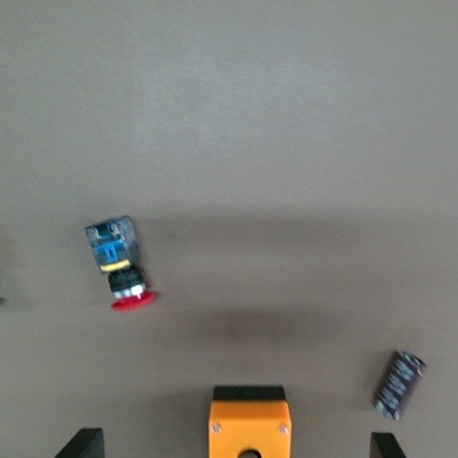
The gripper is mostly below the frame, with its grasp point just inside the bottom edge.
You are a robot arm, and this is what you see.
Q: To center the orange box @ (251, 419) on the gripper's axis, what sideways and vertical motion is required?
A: left: 0.5 cm; down: 9.1 cm
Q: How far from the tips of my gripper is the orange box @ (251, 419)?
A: approx 24.3 cm
